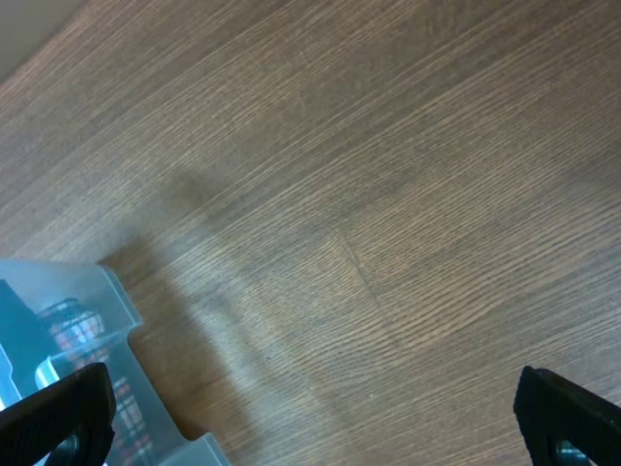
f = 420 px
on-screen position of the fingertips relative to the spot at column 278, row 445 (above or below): Above.
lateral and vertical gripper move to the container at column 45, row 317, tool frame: Left: 19.6 centimeters / down: 10.5 centimeters.
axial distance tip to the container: 16.7 centimeters.
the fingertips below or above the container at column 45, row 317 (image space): Below.
